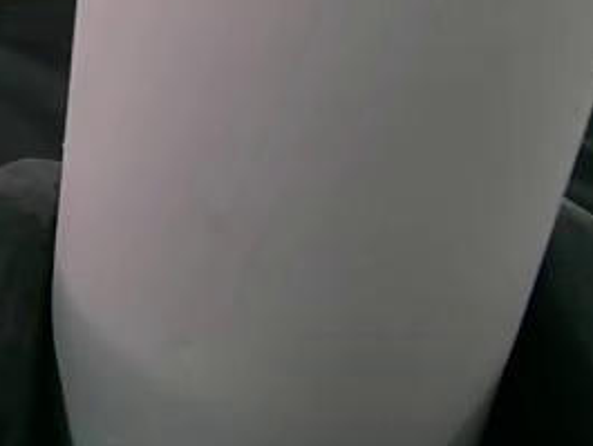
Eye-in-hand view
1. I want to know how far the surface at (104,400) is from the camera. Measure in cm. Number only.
6.4
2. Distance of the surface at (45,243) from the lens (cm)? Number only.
7.0
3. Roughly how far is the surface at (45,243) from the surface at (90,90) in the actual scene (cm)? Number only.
1.5
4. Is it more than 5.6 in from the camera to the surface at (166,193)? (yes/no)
no
